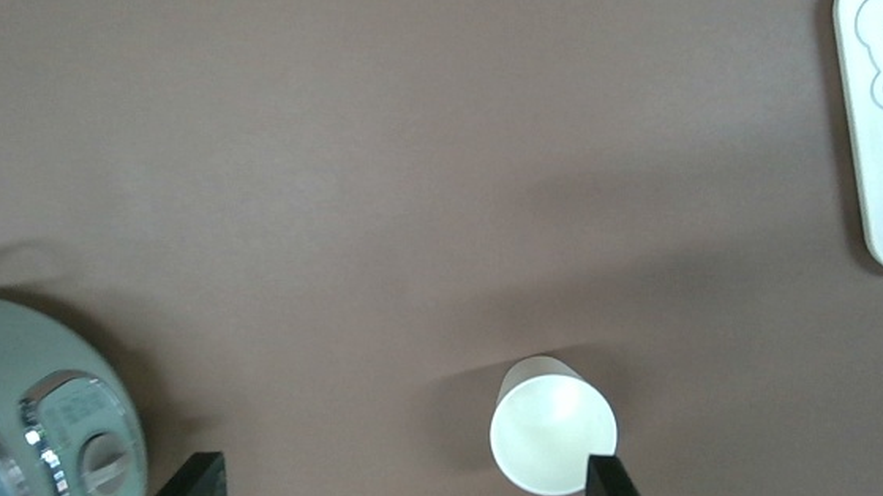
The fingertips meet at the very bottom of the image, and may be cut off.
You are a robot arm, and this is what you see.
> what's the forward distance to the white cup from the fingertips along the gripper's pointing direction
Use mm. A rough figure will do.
282 millimetres
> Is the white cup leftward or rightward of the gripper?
Right
